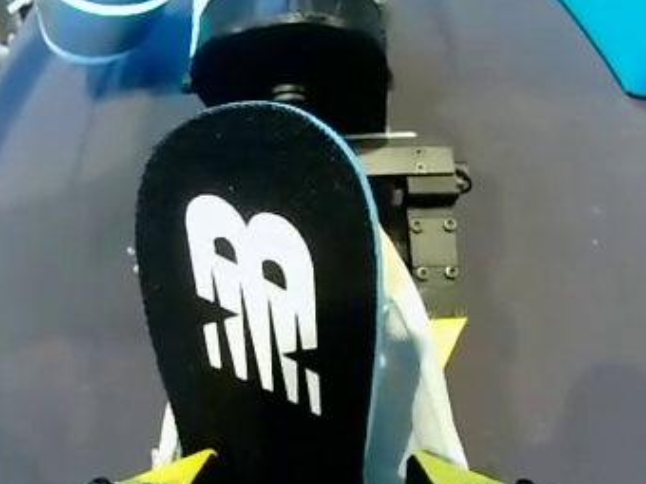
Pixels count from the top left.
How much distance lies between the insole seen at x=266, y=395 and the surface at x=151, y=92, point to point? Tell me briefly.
28 cm or so.
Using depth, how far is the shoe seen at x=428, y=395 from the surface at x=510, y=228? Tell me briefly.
About 14 cm.
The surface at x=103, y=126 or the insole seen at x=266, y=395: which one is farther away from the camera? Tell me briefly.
That's the surface at x=103, y=126.
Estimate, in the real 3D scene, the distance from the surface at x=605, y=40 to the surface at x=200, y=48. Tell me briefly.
32 cm
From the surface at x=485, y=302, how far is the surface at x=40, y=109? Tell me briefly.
I'd say 42 cm.
